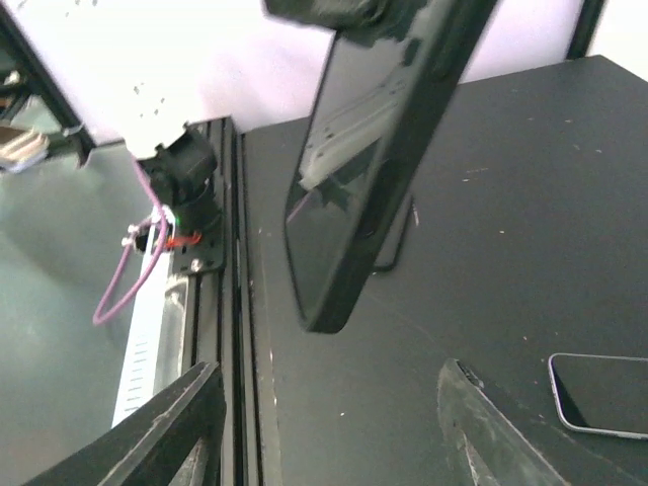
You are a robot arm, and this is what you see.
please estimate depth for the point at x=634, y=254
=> 0.454 meters
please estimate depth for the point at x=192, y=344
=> 0.458 meters
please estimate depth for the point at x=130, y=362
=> 0.453 meters
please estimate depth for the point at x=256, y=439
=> 0.380 meters
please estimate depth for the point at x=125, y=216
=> 0.640 meters
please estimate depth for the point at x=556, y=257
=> 0.467 meters
